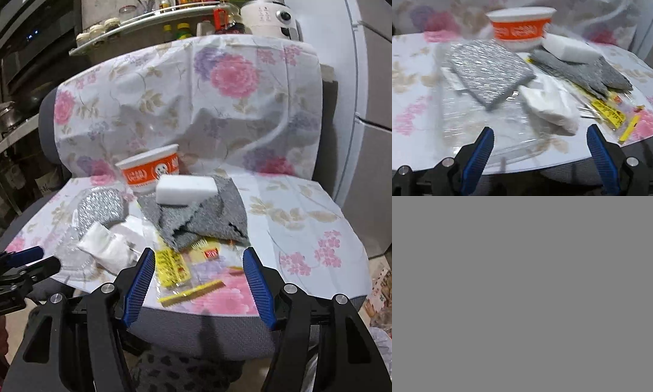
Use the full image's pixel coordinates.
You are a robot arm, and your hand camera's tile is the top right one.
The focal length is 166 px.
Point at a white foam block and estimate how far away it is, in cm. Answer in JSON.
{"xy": [567, 48], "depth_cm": 27.6}
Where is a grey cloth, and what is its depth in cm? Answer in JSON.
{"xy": [583, 71], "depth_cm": 27.3}
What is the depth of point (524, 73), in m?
0.227
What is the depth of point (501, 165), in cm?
15.6
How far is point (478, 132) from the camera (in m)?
0.174
